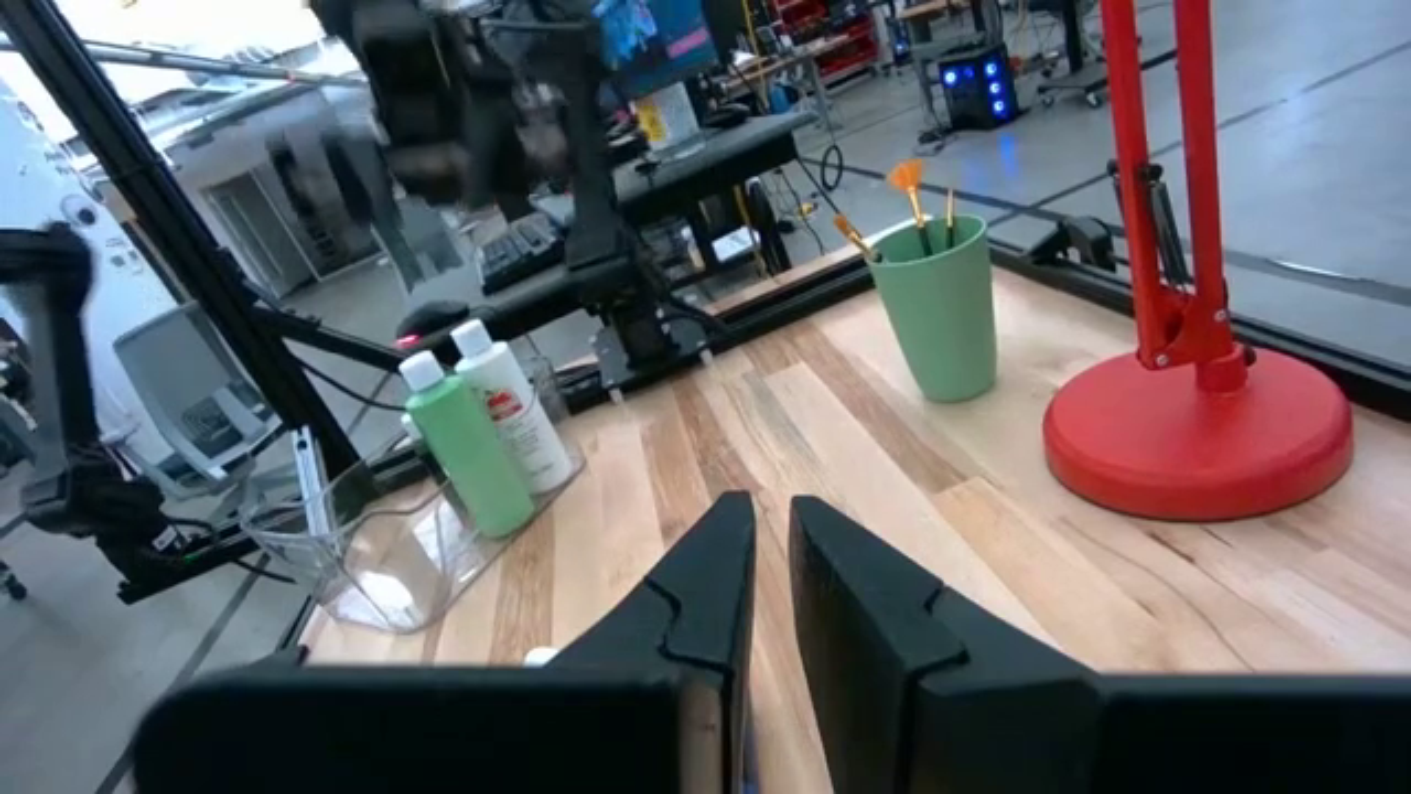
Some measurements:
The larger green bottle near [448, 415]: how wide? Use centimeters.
Around 5.0 centimeters
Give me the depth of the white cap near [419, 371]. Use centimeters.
Around 56.6 centimeters
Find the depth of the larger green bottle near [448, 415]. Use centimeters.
Around 56.8 centimeters
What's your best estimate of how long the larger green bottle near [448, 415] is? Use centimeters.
Around 16.6 centimeters
